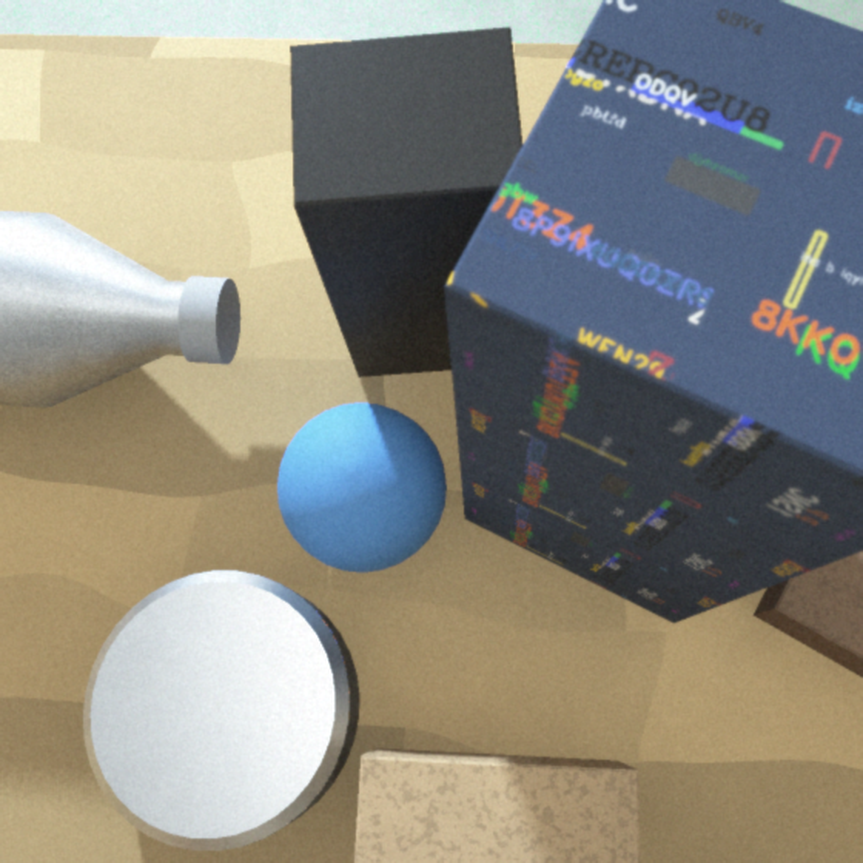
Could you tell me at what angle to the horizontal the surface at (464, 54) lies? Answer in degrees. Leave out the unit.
0
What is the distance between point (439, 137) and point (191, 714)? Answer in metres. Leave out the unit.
0.19
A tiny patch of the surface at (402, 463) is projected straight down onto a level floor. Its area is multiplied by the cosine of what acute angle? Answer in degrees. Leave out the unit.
35
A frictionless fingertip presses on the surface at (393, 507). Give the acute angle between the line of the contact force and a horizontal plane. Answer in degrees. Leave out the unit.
52
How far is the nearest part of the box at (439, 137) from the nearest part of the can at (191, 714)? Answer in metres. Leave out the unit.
0.08
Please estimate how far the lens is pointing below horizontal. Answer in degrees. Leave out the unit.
74
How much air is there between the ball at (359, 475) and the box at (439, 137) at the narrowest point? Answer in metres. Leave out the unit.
0.02
